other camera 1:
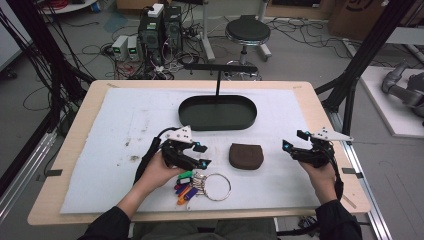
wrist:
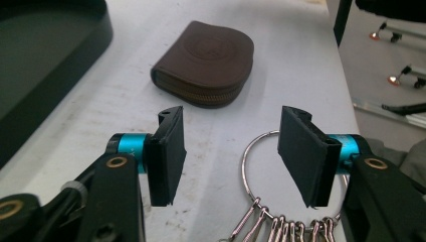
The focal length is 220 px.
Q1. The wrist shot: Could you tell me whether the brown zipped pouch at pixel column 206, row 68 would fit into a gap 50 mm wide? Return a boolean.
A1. false

